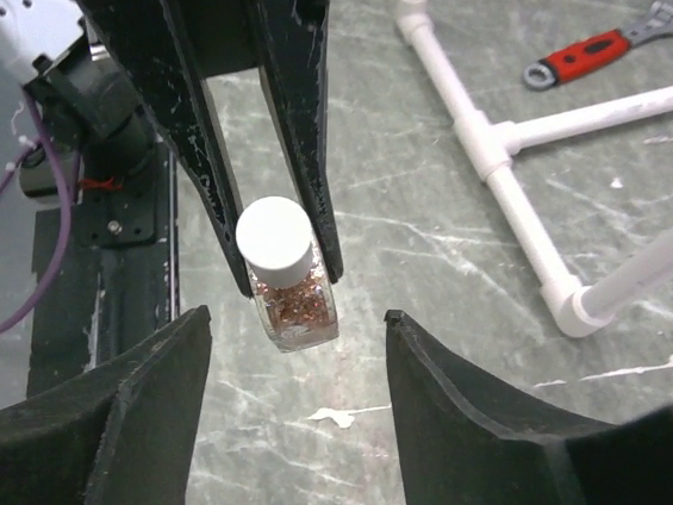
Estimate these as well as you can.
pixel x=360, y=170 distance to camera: 52 centimetres
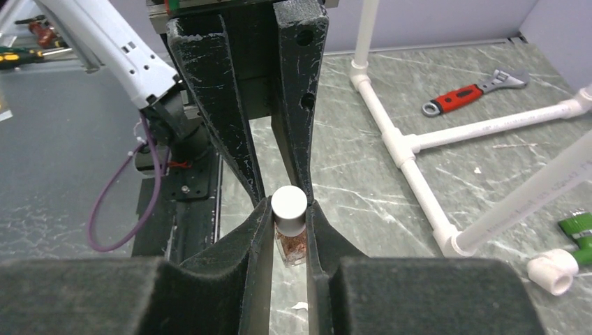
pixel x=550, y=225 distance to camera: 46 centimetres
